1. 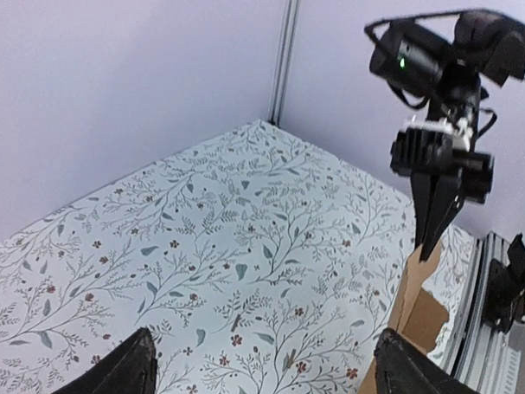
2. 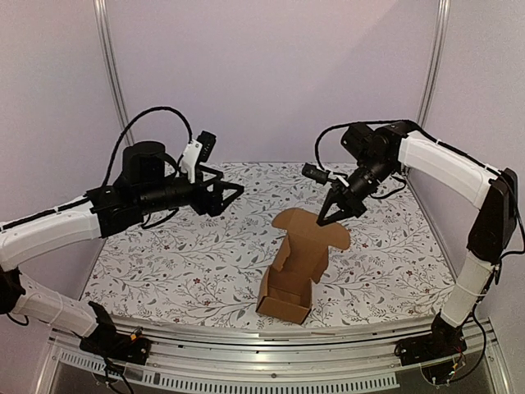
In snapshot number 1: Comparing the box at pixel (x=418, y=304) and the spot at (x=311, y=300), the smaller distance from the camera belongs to the box at pixel (x=418, y=304).
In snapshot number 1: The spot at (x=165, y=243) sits 0.488 meters from the camera.
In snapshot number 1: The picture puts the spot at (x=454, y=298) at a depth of 0.455 meters.
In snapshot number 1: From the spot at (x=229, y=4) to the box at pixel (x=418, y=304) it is 0.686 meters.
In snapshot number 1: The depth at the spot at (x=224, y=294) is 0.429 meters.
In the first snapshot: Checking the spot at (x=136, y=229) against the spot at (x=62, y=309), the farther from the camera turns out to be the spot at (x=136, y=229).
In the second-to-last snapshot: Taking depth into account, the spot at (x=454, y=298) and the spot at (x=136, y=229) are 0.605 meters apart.
